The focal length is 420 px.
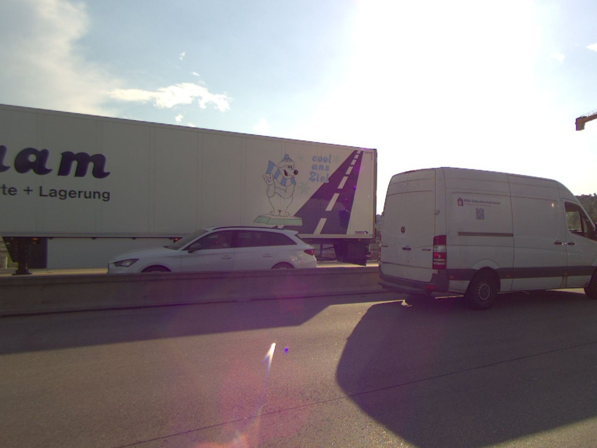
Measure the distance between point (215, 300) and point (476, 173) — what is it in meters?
5.43

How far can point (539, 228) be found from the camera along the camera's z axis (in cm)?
819

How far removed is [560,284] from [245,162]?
8.51 m

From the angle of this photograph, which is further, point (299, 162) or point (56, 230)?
point (299, 162)

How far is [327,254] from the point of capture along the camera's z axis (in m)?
10.1

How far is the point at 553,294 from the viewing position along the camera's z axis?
9.05m

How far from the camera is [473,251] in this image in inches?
293

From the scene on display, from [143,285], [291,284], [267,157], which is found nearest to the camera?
[143,285]

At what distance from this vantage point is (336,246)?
10.2m

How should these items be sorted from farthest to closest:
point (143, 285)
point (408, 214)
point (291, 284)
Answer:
point (291, 284)
point (143, 285)
point (408, 214)

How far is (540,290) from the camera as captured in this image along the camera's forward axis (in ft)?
31.5

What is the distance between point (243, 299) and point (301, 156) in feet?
19.3

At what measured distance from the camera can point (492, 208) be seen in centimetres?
770

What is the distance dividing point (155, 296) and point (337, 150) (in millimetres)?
7606

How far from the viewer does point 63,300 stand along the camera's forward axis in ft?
23.2

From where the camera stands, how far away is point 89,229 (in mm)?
10678

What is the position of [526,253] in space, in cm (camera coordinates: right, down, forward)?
(455, 56, 799)

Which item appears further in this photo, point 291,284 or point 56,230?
point 56,230

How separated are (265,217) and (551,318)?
7.94 metres

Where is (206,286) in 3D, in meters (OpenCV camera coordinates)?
(-1.70, 1.13, 7.99)

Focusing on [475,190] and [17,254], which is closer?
[475,190]

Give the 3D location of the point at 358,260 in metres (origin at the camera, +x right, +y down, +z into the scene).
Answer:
(1.21, 0.69, 8.26)

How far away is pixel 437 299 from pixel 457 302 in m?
0.81
